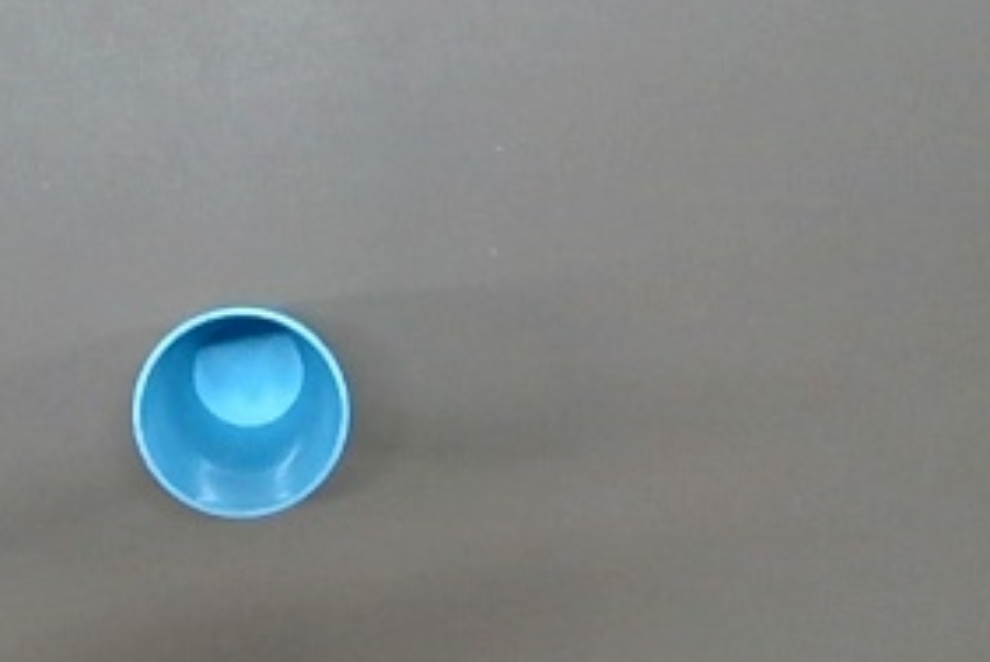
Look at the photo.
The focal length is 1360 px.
i wonder if the blue cup is wider than 0.05 meters
Answer: yes
Range to the blue cup?
Answer: 0.583 meters
